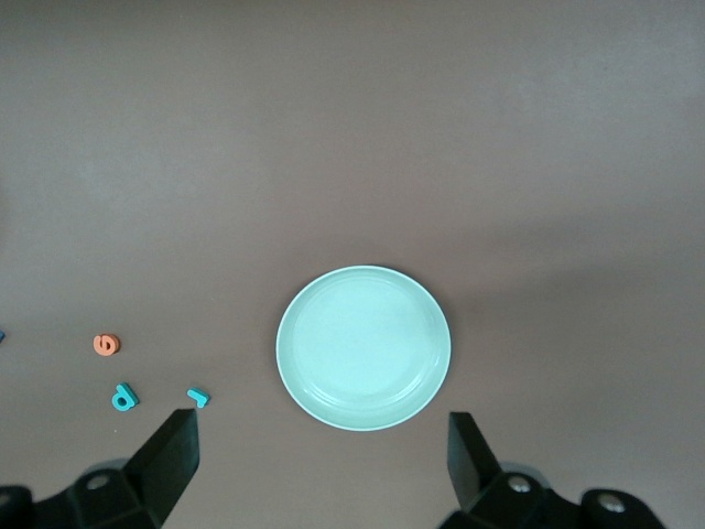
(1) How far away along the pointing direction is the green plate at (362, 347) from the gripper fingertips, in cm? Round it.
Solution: 33 centimeters
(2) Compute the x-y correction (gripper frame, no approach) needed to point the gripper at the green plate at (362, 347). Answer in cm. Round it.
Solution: right: 2 centimeters; down: 8 centimeters
